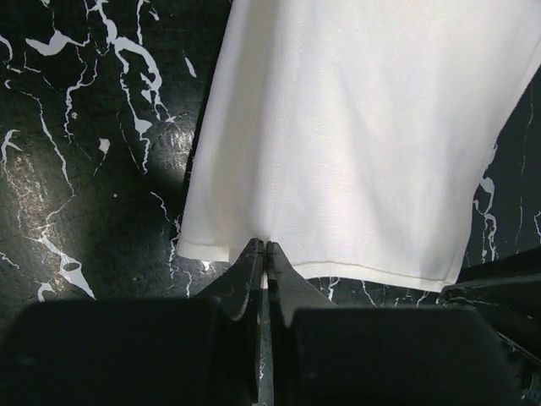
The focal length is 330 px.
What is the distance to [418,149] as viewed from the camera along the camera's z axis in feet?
0.800

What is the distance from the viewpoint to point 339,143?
0.693 feet

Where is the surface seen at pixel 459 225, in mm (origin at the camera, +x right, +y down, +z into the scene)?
(166, 17, 289)

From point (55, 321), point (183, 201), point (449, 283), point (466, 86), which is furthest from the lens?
point (449, 283)

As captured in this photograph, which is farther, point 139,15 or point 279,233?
point 279,233

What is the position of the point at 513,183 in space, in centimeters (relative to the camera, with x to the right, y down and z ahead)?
(23.3, -2.2, 31.4)

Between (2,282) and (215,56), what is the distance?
0.156 metres

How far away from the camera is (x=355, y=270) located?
0.811 feet

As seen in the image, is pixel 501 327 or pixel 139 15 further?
pixel 501 327

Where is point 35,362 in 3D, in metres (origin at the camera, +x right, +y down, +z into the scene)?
(-0.022, 0.015, 0.030)

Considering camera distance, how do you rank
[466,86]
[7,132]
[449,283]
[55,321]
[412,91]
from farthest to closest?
[449,283] → [466,86] → [412,91] → [7,132] → [55,321]

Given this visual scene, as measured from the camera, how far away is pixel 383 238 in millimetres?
251

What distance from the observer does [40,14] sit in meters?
0.142

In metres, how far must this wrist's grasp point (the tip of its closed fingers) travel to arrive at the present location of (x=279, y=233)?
0.057

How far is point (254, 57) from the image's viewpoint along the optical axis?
0.171 m

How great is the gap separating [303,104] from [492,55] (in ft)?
0.571

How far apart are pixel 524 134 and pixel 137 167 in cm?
33.5

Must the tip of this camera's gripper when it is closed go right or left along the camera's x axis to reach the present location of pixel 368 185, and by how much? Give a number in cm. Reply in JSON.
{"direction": "right", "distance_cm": 7.0}

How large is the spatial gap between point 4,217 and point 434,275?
304 mm

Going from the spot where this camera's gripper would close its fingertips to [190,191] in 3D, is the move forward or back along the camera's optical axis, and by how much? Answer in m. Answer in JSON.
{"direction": "forward", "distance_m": 0.032}

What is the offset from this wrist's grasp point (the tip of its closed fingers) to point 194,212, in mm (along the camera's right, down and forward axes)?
(-41, -16, 33)

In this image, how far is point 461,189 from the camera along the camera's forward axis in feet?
0.915

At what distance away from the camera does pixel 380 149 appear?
22.9 cm

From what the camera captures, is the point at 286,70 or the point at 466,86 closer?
the point at 286,70

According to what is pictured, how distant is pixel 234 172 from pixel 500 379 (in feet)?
0.531

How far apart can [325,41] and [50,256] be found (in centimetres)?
18.9

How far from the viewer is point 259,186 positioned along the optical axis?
170 mm
